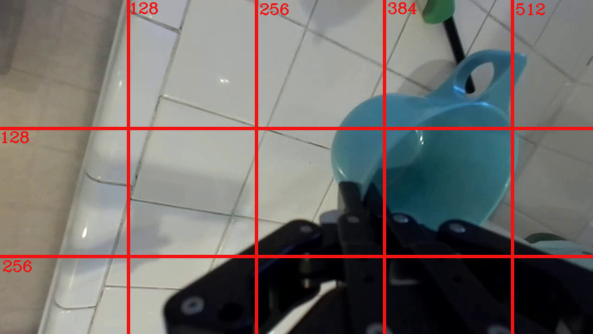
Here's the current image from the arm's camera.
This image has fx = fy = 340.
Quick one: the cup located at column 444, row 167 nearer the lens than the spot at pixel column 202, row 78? Yes
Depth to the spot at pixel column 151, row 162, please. 13.6 inches
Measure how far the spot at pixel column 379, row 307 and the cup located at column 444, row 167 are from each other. 6.6 inches
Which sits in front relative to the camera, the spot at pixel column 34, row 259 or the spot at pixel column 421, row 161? The spot at pixel column 421, row 161
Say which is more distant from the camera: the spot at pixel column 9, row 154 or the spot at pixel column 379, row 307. The spot at pixel column 9, row 154
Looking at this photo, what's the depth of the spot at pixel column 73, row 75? 45.0 inches
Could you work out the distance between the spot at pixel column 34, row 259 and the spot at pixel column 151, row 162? 54.1 inches
